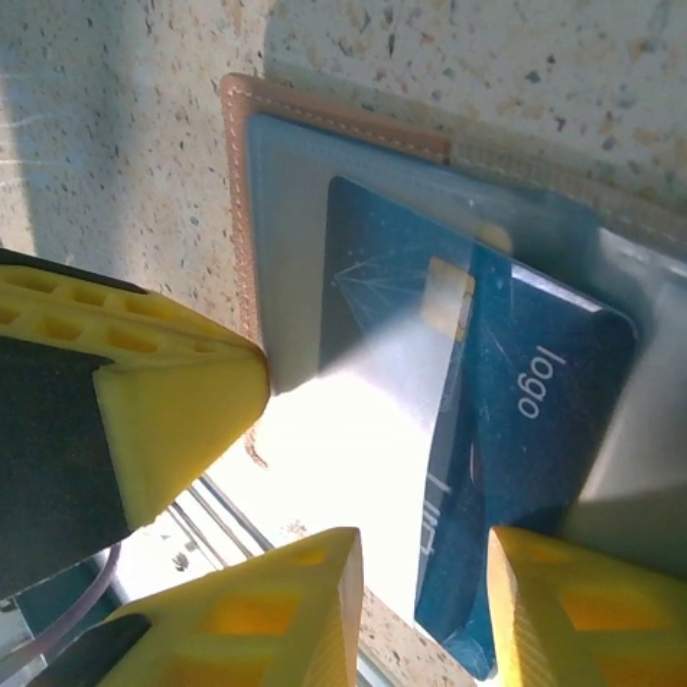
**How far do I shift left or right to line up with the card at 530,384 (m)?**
0.014 m right

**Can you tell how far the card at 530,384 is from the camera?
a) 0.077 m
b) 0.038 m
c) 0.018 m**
a

